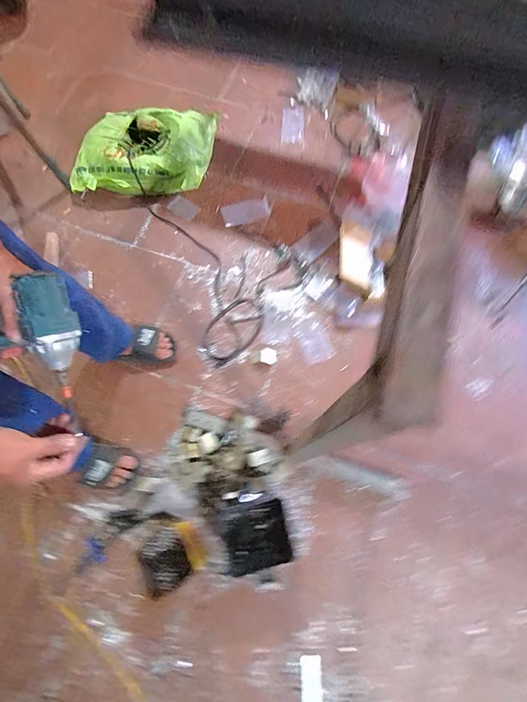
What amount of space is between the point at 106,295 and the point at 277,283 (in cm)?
55.9

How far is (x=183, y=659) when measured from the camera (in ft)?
2.853

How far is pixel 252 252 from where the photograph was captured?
1253mm

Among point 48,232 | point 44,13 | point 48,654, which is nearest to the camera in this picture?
point 48,654

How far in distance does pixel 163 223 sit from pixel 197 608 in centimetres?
116.3

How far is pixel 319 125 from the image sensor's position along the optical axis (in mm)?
1412

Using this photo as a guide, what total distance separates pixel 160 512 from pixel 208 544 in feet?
0.494

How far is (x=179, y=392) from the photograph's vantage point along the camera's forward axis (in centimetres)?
108.4

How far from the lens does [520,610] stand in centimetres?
89.1

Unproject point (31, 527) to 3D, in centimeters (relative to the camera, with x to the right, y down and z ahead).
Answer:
(-60.9, 46.1, 96.7)

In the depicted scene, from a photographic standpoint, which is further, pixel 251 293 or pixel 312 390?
pixel 251 293

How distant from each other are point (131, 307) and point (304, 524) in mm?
833

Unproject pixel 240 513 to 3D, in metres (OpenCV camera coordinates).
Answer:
(-0.060, 0.423, 0.948)

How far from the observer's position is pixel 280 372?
3.588 ft

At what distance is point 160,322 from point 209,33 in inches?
35.16

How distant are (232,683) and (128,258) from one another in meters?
1.212

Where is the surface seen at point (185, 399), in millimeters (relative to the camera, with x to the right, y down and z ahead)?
(-230, 143, 1075)

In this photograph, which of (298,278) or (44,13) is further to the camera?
(44,13)

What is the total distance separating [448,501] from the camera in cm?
98.8

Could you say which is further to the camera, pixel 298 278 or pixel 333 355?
pixel 298 278

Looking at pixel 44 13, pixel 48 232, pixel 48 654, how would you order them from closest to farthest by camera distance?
pixel 48 654
pixel 48 232
pixel 44 13

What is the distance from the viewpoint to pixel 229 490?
3.087 feet

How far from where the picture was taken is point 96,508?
97.5cm
